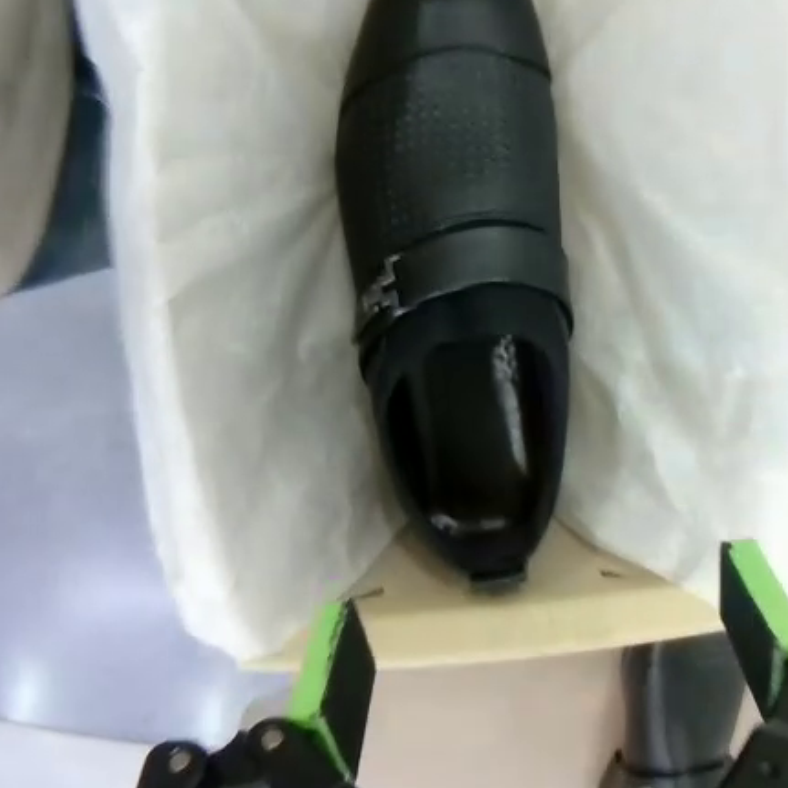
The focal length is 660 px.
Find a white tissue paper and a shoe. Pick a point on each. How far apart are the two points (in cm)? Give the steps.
White tissue paper: at (759, 79), depth ~ 18.5 cm
Shoe: at (447, 154), depth ~ 22.5 cm
Gap across the image ~ 10.2 cm
Depth gap = 22.5 - 18.5 = 4.0 cm
Total distance = sqrt(gap across the image**2 + depth gap**2) = sqrt(10.2**2 + 4.0**2) = 11.0 cm
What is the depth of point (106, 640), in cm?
143.3
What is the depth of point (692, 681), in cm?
35.4
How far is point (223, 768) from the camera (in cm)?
8.4
